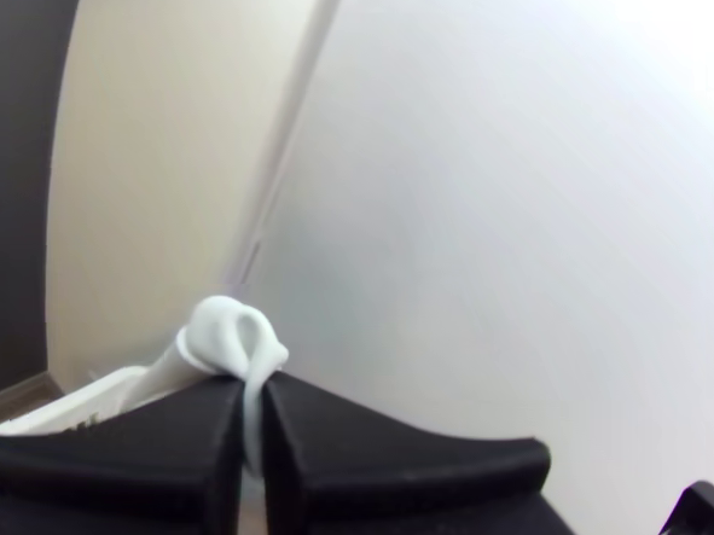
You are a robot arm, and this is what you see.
straight-line distance the spot at (103,327) to the pale cloth at (225,333): 0.892 m
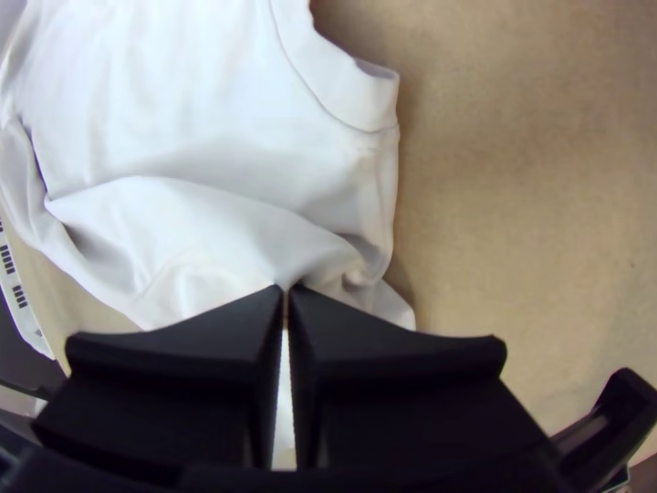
straight-line distance the shirt at (215,218) to the spot at (259,23): 0.099 m
